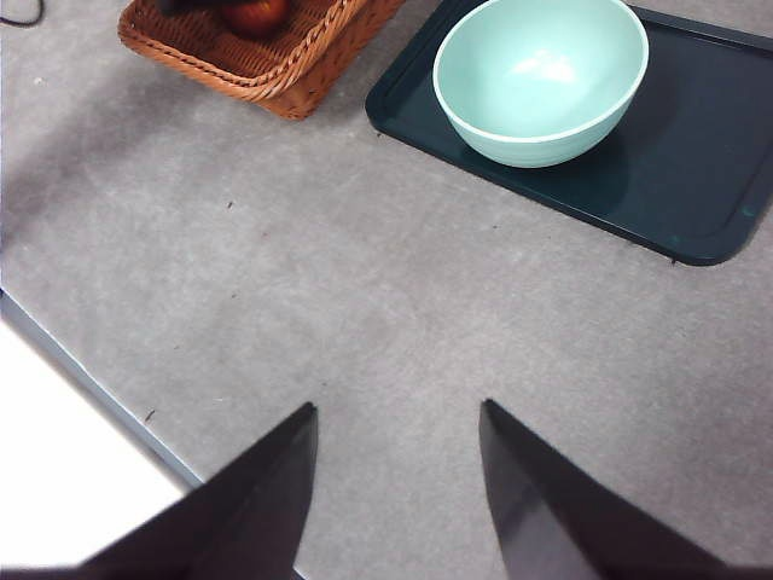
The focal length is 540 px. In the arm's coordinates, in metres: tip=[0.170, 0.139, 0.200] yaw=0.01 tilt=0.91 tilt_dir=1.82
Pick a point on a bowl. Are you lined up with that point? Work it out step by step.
Bowl: at (535, 77)
Where the gripper would land if lowered straight down: (500, 513)
Offset right in the picture: about 0.050 m
Offset up in the picture: about 0.271 m
Picture right, in the arm's axes = (cos(yaw), sin(yaw)) = (cos(0.01), sin(0.01)) = (1.000, 0.010)
Picture up, in the arm's axes = (-sin(yaw), cos(yaw)) = (-0.010, 1.000)
Move = offset right * picture right + offset up * picture up = 0.050 * (1.000, 0.010) + 0.271 * (-0.010, 1.000) = (0.047, 0.272) m
New position = tip + move = (0.170, 0.139) + (0.047, 0.272) = (0.217, 0.411) m
Distance to move = sqrt(0.047^2 + 0.272^2) = 0.276 m
Lined up (within 0.02 m)? 0.276 >= 0.02, so no
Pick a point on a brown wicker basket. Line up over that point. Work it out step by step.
Brown wicker basket: at (285, 73)
Where the gripper would land if lowered straight down: (500, 513)
Offset right in the picture: about -0.107 m
Offset up in the picture: about 0.263 m
Picture right, in the arm's axes = (cos(yaw), sin(yaw)) = (cos(0.01), sin(0.01)) = (1.000, 0.010)
Picture up, in the arm's axes = (-sin(yaw), cos(yaw)) = (-0.010, 1.000)
Move = offset right * picture right + offset up * picture up = -0.107 * (1.000, 0.010) + 0.263 * (-0.010, 1.000) = (-0.110, 0.262) m
New position = tip + move = (0.170, 0.139) + (-0.110, 0.262) = (0.060, 0.401) m
Distance to move = sqrt((-0.110)^2 + 0.262^2) = 0.284 m
Lined up already (within 0.02 m)? 0.284 >= 0.02, so no
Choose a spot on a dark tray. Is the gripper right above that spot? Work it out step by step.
Dark tray: at (678, 181)
Where the gripper would land if lowered straight down: (500, 513)
Offset right in the picture: about 0.120 m
Offset up in the picture: about 0.177 m
Picture right, in the arm's axes = (cos(yaw), sin(yaw)) = (cos(0.01), sin(0.01)) = (1.000, 0.010)
Picture up, in the arm's axes = (-sin(yaw), cos(yaw)) = (-0.010, 1.000)
Move = offset right * picture right + offset up * picture up = 0.120 * (1.000, 0.010) + 0.177 * (-0.010, 1.000) = (0.118, 0.178) m
New position = tip + move = (0.170, 0.139) + (0.118, 0.178) = (0.288, 0.317) m
Distance to move = sqrt(0.118^2 + 0.178^2) = 0.214 m
Lined up (within 0.02 m)? 0.214 >= 0.02, so no
